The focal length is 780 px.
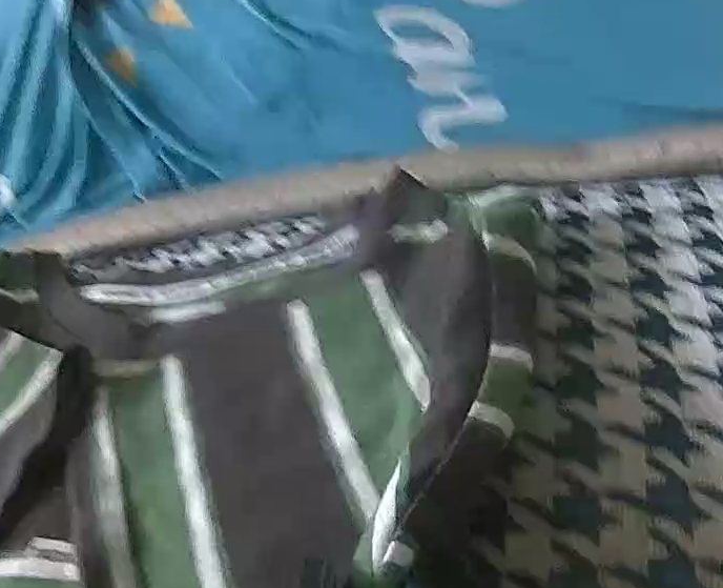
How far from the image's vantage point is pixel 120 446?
251 mm

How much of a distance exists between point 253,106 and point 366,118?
0.053 metres

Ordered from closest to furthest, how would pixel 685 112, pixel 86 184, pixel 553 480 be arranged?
pixel 553 480 < pixel 685 112 < pixel 86 184

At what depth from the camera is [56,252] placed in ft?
1.186

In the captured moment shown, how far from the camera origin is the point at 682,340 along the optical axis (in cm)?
23.0

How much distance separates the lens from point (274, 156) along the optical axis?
36.8 cm

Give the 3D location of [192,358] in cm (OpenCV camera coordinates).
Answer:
(-6.0, 2.2, 27.5)

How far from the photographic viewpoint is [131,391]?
0.889 ft

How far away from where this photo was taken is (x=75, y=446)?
255 millimetres

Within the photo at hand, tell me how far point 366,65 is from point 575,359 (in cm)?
17.7

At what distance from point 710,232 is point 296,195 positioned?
0.592ft

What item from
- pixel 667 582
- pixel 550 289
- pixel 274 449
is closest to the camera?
pixel 667 582

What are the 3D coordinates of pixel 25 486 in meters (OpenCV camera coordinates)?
(-0.116, 0.063, 0.247)

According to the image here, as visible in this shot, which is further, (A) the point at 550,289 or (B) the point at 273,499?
(A) the point at 550,289

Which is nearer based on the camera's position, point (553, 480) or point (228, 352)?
point (553, 480)

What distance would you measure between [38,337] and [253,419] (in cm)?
12.3

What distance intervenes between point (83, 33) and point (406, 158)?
0.572 feet

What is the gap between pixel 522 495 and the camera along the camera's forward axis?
20.0 centimetres

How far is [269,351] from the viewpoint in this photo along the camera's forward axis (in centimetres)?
26.5

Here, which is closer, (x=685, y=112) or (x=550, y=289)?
(x=550, y=289)

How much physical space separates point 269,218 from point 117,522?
16.8 centimetres

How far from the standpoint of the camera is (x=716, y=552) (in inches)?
6.71

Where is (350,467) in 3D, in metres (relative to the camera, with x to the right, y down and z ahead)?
(-0.003, 0.049, 0.218)
